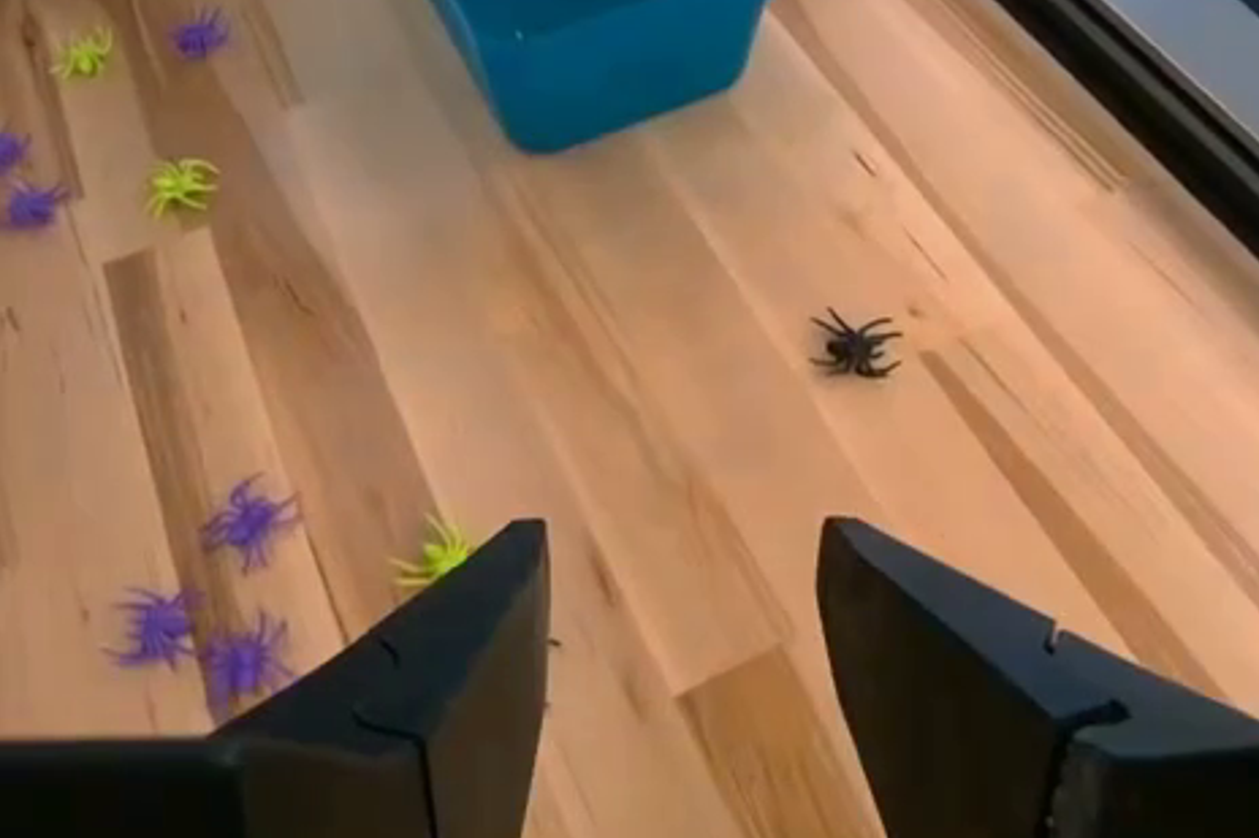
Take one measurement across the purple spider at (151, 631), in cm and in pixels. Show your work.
Actual size ≈ 2.3 cm
Opposite edges: (150, 661), (153, 591)
Size in pixels = √((153 − 150)² + (661 − 591)²) = 70 px
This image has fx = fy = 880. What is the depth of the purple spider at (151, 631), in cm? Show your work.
Distance from the camera = focal length × actual size / size in pixels = 880 × 2.3 / 70 = 28.9 cm
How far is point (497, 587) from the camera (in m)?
0.083
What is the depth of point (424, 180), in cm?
36.8
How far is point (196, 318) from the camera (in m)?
0.341
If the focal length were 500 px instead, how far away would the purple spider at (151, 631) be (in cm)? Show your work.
Distance from the camera = focal length × actual size / size in pixels = 500 × 2.3 / 70 = 16.4 cm
